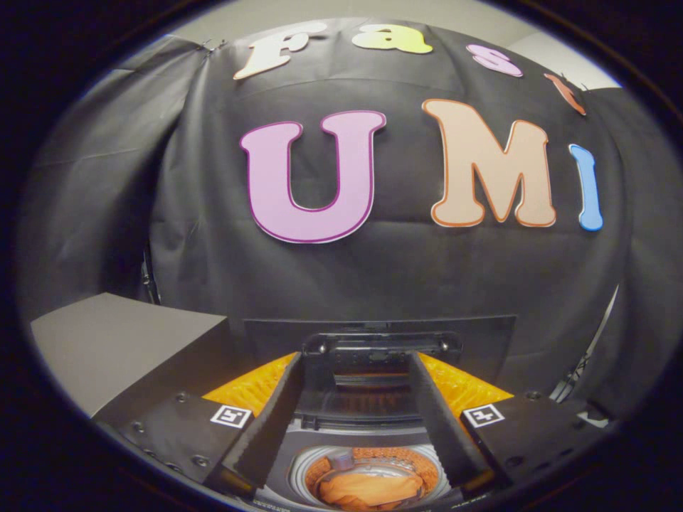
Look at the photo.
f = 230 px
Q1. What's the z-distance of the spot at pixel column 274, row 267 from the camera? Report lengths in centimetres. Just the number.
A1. 49.7

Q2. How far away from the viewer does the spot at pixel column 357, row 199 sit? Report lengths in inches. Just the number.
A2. 16.3

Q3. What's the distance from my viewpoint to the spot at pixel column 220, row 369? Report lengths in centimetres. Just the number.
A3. 23.2

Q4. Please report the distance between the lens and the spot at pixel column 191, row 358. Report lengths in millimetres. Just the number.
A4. 190

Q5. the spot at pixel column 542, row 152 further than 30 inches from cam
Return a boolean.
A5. false

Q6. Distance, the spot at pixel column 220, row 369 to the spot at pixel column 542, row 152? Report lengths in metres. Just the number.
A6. 0.731

